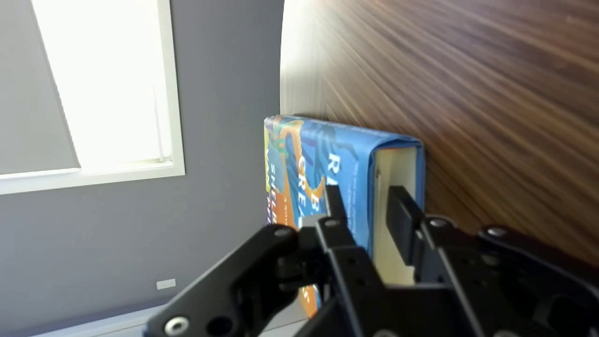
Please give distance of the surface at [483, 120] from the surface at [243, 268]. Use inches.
4.3 in.
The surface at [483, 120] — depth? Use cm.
13.9 cm.
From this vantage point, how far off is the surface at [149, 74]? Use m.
1.723 m.
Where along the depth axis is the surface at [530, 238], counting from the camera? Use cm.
11.6 cm.
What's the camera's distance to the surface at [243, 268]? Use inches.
4.0 in.
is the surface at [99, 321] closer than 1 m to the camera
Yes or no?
No.
